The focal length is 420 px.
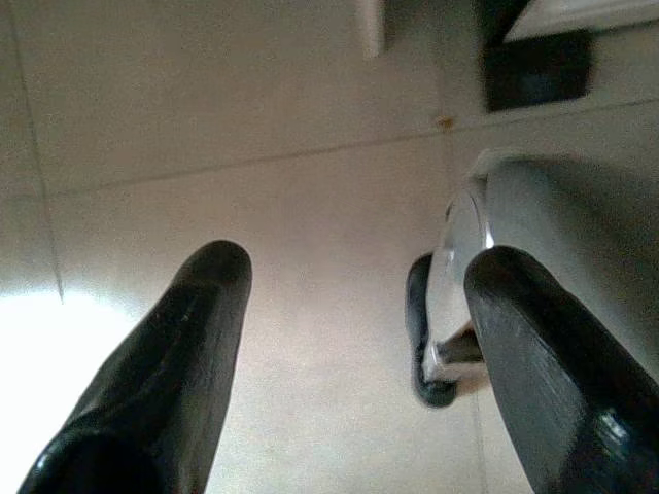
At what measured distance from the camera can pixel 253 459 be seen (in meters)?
0.606

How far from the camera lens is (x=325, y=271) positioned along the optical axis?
0.552m

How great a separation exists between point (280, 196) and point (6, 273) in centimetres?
42.8

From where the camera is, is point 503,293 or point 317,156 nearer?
point 503,293

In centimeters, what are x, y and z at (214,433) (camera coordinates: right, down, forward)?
(-2.1, 3.3, 7.3)

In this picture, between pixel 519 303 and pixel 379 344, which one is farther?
pixel 379 344

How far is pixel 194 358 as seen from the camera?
6.3 centimetres

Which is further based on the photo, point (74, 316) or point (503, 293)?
point (74, 316)

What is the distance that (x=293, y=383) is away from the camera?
58.6cm

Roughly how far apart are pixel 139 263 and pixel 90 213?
0.319ft

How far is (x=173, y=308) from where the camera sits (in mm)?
70

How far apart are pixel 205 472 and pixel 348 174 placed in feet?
1.558

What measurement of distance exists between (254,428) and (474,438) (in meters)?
0.303

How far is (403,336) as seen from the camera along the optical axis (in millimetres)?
548

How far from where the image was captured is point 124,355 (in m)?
0.062

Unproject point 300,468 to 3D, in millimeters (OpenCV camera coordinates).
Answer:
(-47, 319, 595)

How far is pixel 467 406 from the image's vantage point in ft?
1.787

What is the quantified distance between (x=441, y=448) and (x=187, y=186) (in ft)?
1.572

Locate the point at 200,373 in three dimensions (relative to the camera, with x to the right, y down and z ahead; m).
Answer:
(-0.020, 0.020, 0.064)

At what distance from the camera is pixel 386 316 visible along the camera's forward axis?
0.548 meters
